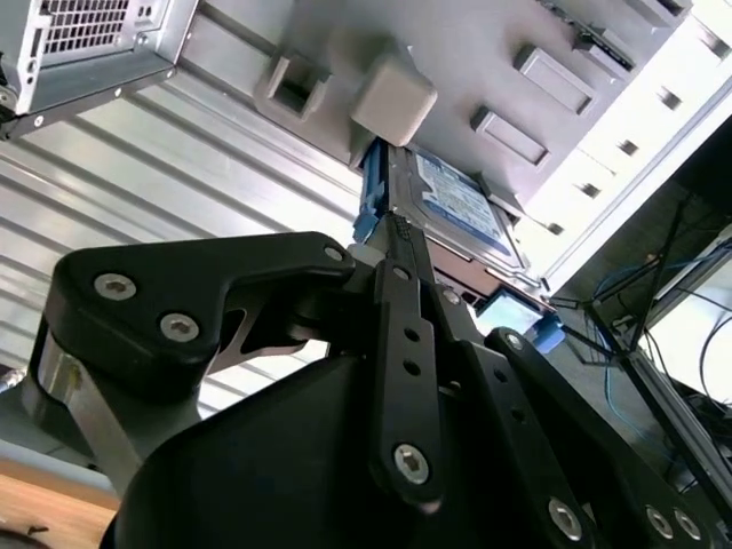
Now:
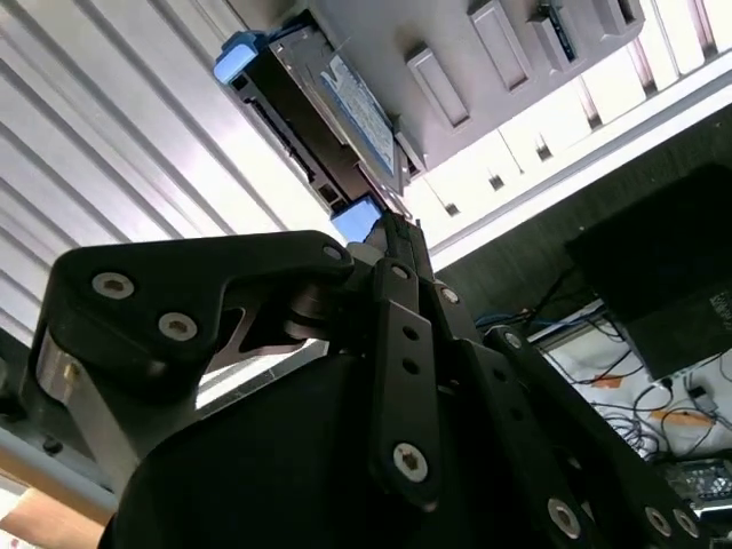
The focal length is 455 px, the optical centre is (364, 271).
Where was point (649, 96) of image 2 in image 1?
[722, 57]
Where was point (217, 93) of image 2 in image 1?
[322, 211]
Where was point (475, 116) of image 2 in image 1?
[552, 147]
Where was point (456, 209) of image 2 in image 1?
[560, 227]
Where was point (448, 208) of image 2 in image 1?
[552, 229]
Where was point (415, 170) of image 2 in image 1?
[516, 219]
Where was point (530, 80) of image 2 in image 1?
[594, 99]
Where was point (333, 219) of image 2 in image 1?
[478, 314]
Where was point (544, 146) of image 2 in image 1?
[627, 142]
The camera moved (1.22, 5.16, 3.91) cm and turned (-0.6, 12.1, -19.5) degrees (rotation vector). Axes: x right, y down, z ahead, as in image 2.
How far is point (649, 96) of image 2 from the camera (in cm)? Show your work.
In image 1: (722, 57)
Lens distortion: small
Without the rotation = (722, 57) rotated by (0.6, -12.1, 19.5) degrees = (631, 181)
Parallax in y = 181 − 96 = 85 px
Pixels from centre = 181 − 271 = -90 px
Depth = (focal length × move down − pixels from centre × move ahead) ÷ parallax = (455 × 5.16 − (-90) × 3.91) ÷ 85 = (2347.8 − (-351.9)) ÷ 85 = 2699.7 ÷ 85 = 31.8 cm
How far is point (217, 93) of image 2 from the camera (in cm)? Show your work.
In image 1: (322, 211)
Lens distortion: small
Without the rotation = (322, 211) rotated by (0.6, -12.1, 19.5) degrees = (248, 176)
Parallax in y = 176 − 93 = 83 px
Pixels from centre = 176 − 271 = -95 px
Depth = (focal length × move down − pixels from centre × move ahead) ÷ parallax = (455 × 5.16 − (-95) × 3.91) ÷ 83 = (2347.8 − (-371.45)) ÷ 83 = 2719.25 ÷ 83 = 32.8 cm
